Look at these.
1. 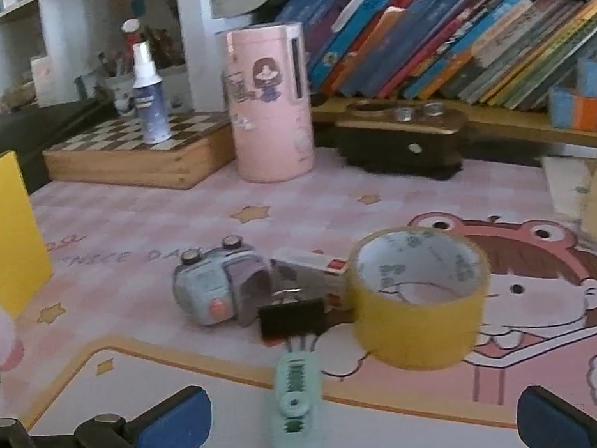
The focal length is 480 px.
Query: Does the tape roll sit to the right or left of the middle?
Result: right
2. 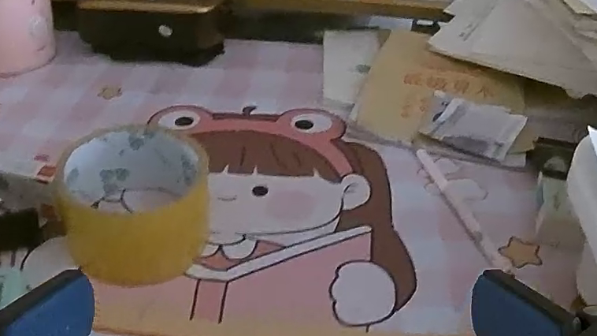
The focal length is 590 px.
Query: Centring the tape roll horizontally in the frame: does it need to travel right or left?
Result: right
